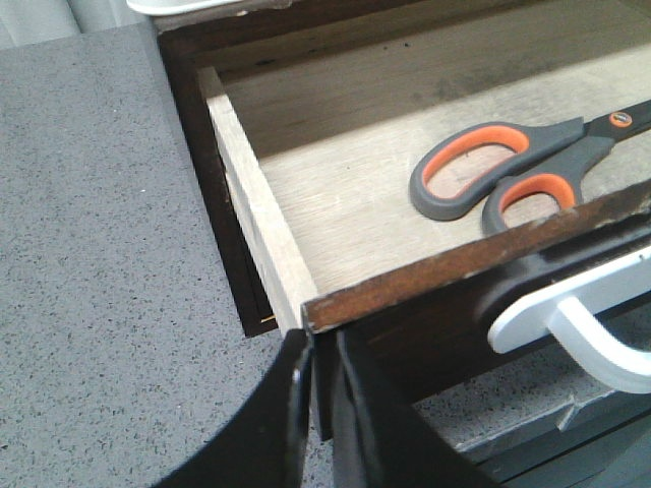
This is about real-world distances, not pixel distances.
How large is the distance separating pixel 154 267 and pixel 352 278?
0.710ft

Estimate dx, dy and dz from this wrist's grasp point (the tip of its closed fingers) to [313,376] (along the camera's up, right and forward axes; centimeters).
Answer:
(-0.3, -0.3, 0.3)

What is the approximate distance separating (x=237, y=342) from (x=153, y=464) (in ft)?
0.275

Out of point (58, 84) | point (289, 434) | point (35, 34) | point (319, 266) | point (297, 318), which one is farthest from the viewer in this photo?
point (35, 34)

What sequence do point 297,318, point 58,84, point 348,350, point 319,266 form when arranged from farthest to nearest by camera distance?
point 58,84 → point 319,266 → point 297,318 → point 348,350

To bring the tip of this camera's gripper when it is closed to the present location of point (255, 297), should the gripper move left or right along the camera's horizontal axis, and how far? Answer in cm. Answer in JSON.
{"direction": "left", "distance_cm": 4.2}

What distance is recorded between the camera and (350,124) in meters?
0.271

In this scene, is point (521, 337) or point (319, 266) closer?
point (521, 337)

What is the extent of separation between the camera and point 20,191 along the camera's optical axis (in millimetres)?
442

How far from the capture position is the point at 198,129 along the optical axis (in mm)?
213

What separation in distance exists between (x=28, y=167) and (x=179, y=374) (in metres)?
0.275

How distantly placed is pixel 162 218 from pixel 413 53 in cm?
23.7

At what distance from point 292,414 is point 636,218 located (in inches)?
3.87

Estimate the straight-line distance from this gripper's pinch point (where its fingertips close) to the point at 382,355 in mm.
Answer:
19

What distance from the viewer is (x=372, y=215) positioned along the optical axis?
0.774ft

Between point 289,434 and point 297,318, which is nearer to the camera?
point 289,434

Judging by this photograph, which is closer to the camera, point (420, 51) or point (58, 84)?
point (420, 51)

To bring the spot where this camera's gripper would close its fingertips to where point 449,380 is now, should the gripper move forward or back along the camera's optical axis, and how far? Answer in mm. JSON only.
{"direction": "forward", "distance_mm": 43}

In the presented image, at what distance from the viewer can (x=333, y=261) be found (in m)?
0.217

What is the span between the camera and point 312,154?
0.255 metres

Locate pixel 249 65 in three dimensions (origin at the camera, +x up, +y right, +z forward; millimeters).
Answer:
(87, -42, 276)

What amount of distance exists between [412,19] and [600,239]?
0.226 m

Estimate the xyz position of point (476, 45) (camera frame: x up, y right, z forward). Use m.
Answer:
(0.113, 0.096, 0.321)

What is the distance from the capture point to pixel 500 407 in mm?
294

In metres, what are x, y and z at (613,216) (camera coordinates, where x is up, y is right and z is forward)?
(0.002, 0.069, 0.122)

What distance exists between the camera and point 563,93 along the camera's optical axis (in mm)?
296

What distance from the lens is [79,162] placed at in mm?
466
